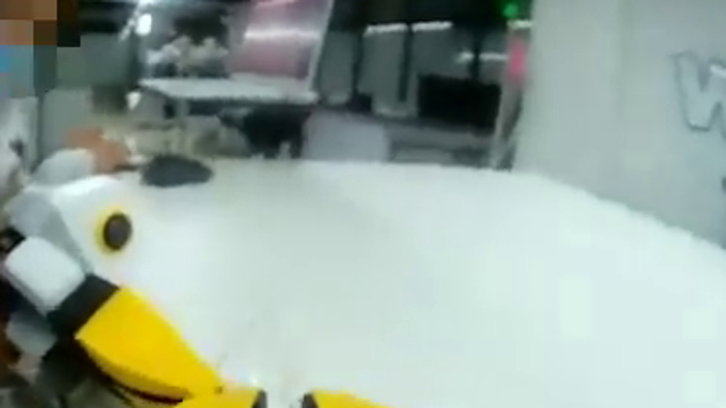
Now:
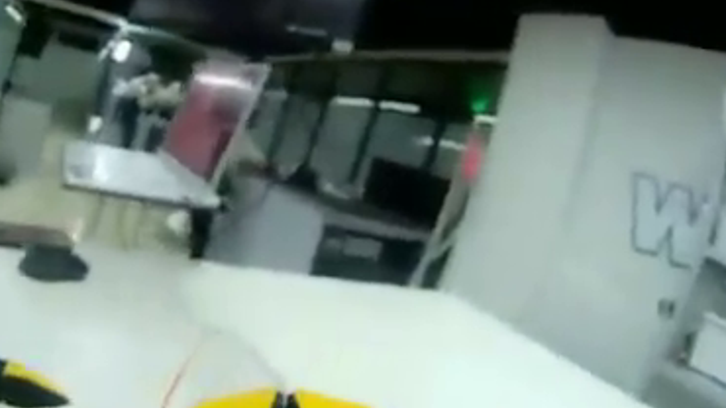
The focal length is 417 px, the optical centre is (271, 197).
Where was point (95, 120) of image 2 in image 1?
[133, 95]
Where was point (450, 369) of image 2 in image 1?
[560, 222]
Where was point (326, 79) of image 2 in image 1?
[356, 10]
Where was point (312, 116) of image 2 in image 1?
[350, 47]
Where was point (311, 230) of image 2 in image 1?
[379, 146]
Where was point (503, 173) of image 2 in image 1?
[549, 69]
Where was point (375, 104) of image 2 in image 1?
[408, 28]
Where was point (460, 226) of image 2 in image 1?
[520, 121]
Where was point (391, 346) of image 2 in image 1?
[503, 208]
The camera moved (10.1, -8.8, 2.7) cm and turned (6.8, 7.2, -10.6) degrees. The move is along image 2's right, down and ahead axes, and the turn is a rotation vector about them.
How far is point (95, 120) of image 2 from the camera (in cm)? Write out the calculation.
In image 1: (133, 95)
Lens distortion: too large to triangulate
Depth by eye ≈ 392.3 cm
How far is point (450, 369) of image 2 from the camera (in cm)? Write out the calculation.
In image 1: (560, 222)
Lens distortion: too large to triangulate
Depth by eye ≈ 61.2 cm
